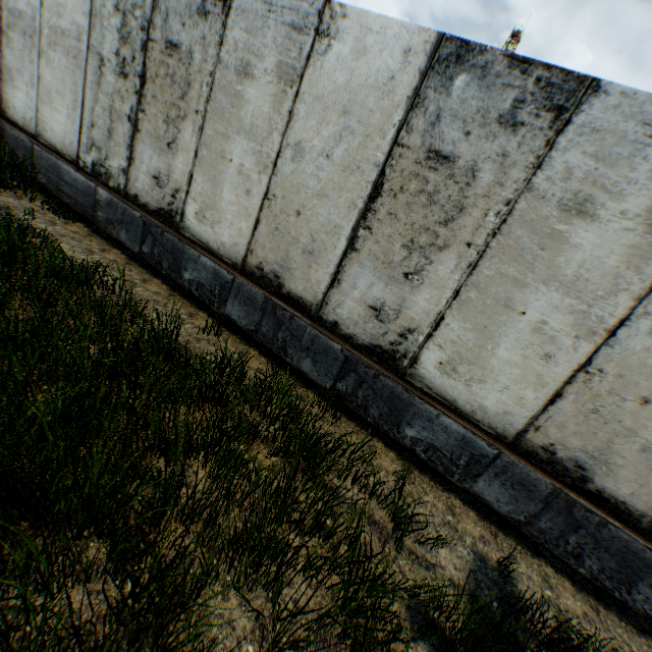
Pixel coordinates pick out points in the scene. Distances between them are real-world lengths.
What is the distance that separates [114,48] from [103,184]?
1837 millimetres

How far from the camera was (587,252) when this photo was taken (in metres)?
2.67

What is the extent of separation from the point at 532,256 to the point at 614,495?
90.0 inches

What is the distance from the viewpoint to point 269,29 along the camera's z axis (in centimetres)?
347

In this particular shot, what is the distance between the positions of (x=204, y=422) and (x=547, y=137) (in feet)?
12.6

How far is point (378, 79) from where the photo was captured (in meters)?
3.10

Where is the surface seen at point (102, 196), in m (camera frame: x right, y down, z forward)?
(-3.57, -2.07, 5.20)

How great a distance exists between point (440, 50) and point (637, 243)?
7.48ft

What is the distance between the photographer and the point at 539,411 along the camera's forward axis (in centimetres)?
307

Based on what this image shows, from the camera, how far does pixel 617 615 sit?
10.3 ft

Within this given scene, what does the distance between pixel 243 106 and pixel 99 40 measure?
2792mm

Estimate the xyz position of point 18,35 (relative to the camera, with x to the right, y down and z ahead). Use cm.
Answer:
(-505, -478, 536)

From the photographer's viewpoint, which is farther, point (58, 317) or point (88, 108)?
point (88, 108)

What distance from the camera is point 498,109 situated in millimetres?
2738

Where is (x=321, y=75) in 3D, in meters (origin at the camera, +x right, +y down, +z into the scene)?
(-0.05, -2.55, 3.33)

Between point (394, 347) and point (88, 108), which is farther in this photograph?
point (88, 108)

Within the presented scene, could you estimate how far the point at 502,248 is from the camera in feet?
9.62

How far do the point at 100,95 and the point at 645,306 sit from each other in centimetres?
705

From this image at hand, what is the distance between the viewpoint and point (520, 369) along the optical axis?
10.1 feet

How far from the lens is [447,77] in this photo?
2852 millimetres

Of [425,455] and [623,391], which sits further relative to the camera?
[425,455]

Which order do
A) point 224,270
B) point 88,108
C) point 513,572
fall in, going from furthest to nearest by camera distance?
point 88,108, point 224,270, point 513,572

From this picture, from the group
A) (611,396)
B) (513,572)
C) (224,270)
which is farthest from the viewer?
(224,270)
